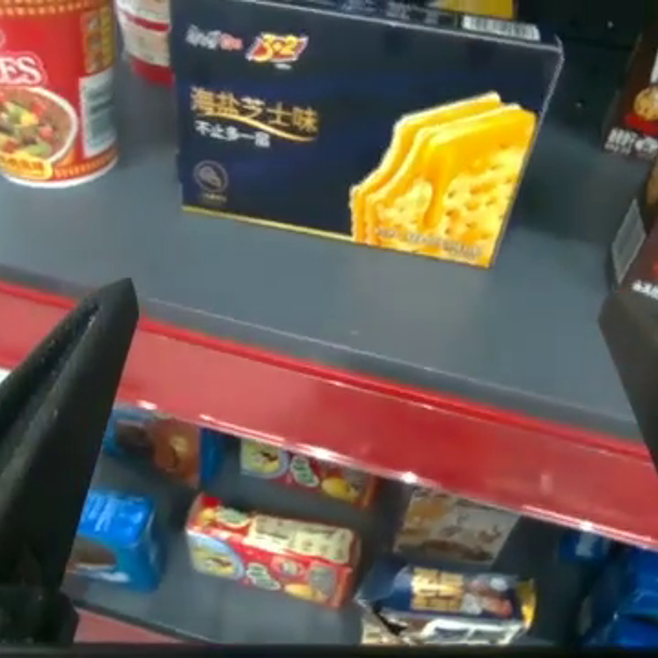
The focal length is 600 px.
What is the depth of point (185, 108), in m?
0.272
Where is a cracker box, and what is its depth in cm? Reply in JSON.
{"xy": [359, 137], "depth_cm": 26.3}
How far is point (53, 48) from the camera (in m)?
0.270
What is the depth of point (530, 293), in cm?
28.8
